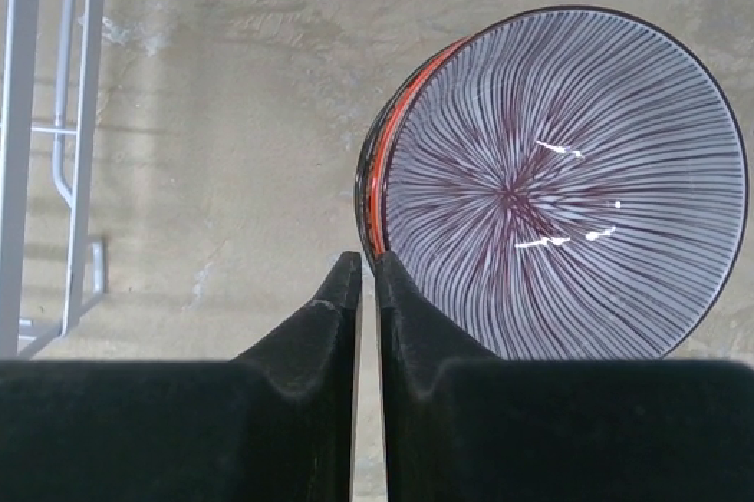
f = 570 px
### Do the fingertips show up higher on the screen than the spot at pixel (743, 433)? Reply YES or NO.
YES

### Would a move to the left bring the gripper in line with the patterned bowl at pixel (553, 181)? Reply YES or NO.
NO

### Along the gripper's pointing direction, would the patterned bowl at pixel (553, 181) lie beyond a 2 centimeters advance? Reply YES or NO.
YES

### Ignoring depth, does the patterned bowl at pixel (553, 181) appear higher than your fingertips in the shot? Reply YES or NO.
YES

